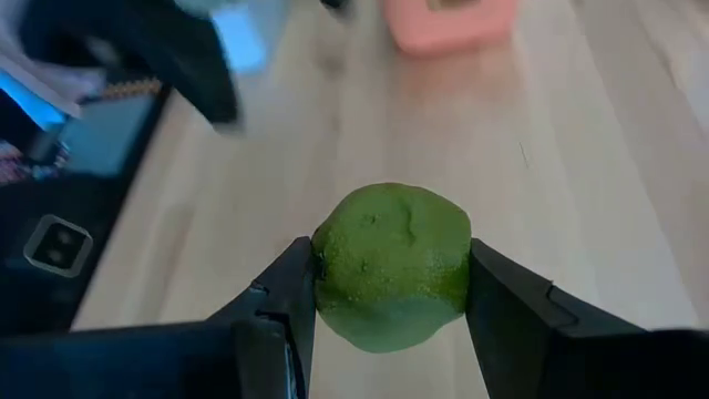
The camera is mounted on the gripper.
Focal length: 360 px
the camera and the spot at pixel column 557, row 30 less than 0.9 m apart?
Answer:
Yes.
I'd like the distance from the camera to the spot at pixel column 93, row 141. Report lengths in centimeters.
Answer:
About 188.4 cm.
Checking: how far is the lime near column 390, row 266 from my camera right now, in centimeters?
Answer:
About 8.7 cm.
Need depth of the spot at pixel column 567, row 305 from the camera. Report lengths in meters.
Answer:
About 0.068 m.
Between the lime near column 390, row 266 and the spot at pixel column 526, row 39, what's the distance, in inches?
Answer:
About 14.2 in.
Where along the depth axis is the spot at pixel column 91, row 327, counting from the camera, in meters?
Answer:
About 0.313 m.
